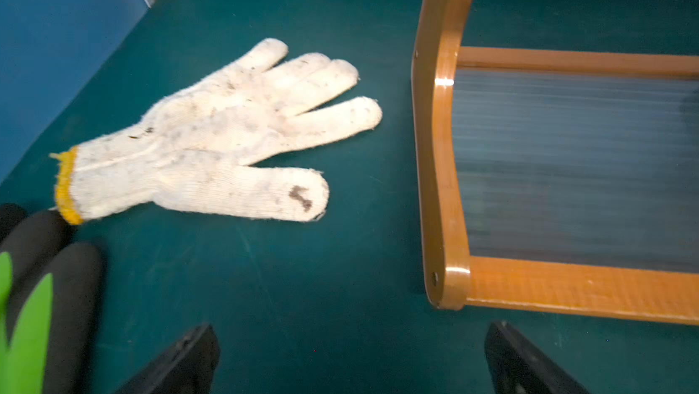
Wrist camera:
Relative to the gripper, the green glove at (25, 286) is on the left.
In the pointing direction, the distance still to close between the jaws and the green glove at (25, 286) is 3.5 centimetres.
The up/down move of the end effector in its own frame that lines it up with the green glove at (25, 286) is 2.1 centimetres down.
